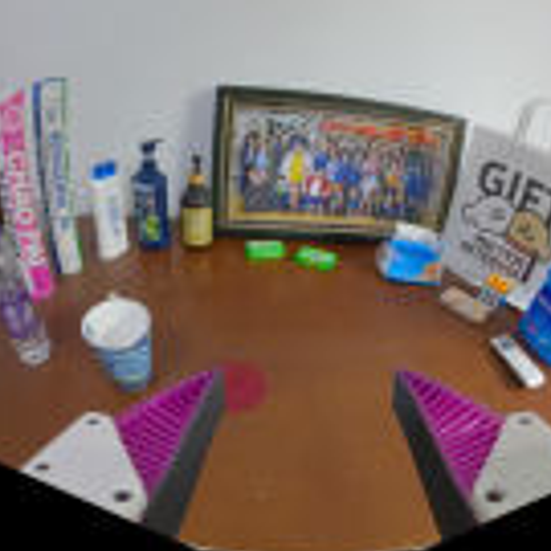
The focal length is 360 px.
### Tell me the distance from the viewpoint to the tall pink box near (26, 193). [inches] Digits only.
19.2

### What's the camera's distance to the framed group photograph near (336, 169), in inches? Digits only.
31.3

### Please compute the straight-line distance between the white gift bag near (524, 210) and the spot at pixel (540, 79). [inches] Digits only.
21.0

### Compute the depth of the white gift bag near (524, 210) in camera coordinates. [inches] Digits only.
23.4

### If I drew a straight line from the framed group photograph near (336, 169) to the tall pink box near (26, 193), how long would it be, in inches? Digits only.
26.1

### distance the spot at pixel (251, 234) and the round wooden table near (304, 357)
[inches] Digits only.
14.8

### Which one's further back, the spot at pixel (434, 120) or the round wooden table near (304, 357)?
spot at pixel (434, 120)

